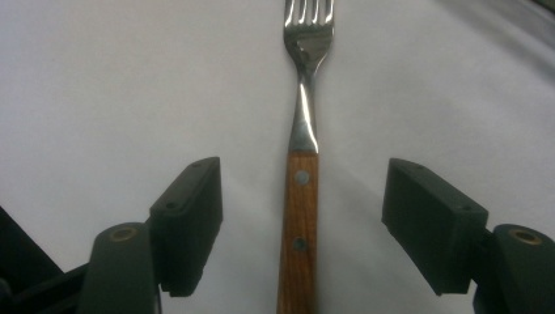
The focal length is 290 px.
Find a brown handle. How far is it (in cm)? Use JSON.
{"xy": [297, 264], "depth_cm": 12.0}
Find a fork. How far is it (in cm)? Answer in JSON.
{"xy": [306, 33], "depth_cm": 13.9}
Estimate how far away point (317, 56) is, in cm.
13.7
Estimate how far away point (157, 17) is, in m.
0.150
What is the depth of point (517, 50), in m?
0.130
